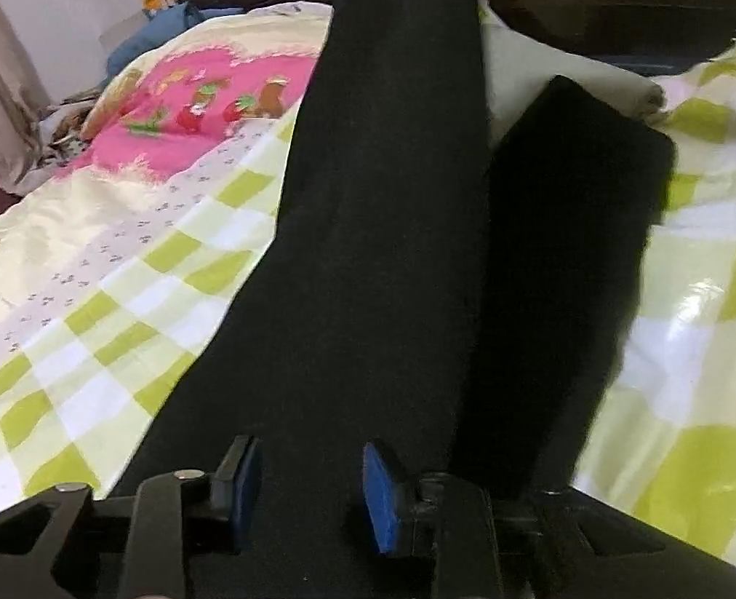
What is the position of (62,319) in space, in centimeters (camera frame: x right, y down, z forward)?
(-31.3, 1.8, 49.6)

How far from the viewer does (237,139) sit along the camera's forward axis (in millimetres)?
680

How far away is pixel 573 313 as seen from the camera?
0.862 ft

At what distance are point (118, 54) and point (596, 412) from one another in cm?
132.4

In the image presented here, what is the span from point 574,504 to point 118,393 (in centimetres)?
34.7

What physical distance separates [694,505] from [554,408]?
79mm

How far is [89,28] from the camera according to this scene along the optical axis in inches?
72.77

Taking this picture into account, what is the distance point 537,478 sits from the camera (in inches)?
8.17

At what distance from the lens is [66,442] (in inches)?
12.88

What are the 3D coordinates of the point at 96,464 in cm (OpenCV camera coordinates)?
(-17.1, 10.4, 30.2)

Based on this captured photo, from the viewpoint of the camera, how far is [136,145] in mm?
781

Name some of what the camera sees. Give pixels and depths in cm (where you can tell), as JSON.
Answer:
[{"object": "checked bedspread", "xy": [73, 372], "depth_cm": 40.4}, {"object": "black pants", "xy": [378, 270]}]

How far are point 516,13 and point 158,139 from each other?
0.59 metres

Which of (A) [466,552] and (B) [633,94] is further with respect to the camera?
(B) [633,94]

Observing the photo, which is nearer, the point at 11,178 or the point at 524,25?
the point at 524,25

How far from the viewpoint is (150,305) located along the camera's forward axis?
0.46 meters

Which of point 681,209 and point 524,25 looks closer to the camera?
point 681,209

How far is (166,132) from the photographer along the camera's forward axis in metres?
0.78
